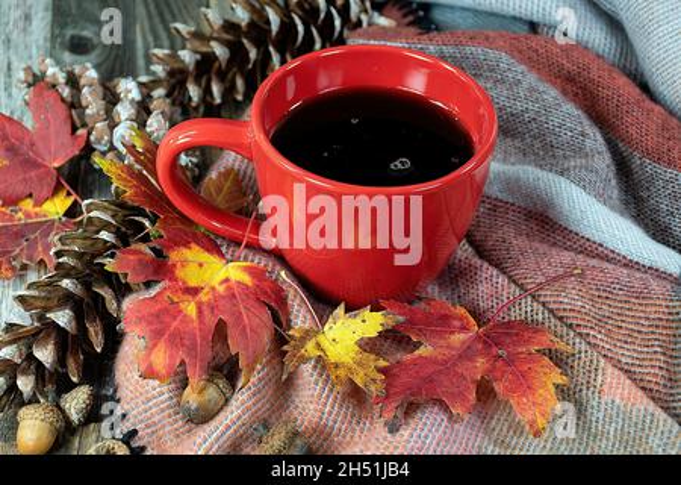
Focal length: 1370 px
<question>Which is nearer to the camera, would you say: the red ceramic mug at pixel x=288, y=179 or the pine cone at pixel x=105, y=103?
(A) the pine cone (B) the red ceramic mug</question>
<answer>B</answer>
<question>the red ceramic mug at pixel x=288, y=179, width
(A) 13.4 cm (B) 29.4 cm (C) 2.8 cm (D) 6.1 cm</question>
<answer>A</answer>
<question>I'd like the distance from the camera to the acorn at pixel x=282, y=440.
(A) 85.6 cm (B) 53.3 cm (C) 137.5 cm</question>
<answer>B</answer>
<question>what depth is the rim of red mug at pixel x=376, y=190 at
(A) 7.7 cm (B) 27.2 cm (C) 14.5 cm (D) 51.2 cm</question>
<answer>D</answer>
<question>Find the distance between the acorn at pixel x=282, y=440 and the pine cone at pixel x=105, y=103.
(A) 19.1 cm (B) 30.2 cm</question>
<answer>A</answer>
